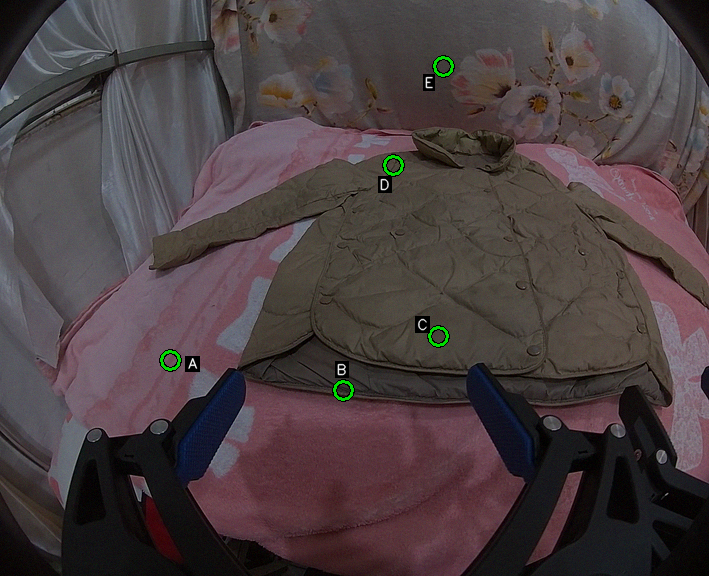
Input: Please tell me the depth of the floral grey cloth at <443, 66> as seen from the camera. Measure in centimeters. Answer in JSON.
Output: {"estimate_cm": 48.6}
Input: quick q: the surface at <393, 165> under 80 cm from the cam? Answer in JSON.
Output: {"estimate": true}
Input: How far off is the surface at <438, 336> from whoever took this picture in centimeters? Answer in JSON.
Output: {"estimate_cm": 22.7}
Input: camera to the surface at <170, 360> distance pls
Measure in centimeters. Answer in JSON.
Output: {"estimate_cm": 27.7}
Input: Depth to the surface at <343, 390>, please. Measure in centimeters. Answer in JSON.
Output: {"estimate_cm": 22.1}
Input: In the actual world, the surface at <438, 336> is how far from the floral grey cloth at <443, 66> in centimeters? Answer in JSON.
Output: {"estimate_cm": 66.6}
